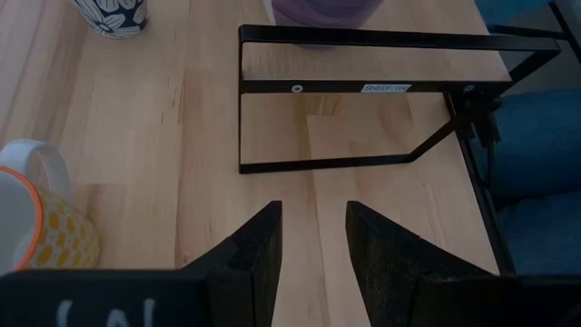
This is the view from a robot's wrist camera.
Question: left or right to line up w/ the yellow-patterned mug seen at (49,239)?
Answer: left

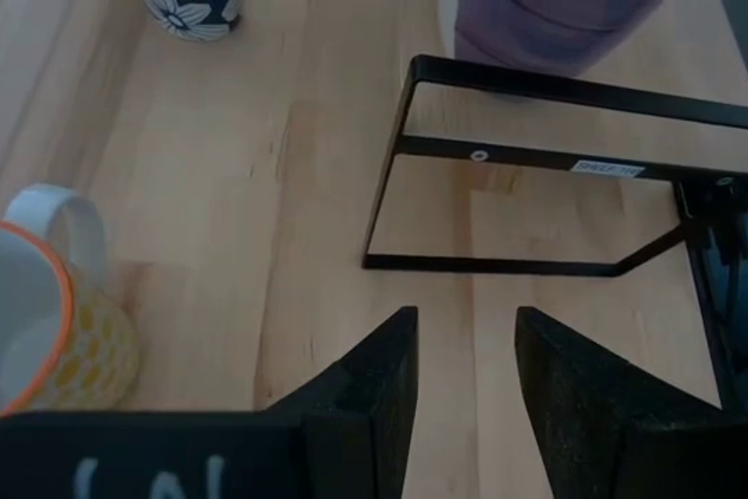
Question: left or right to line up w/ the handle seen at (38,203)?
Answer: left

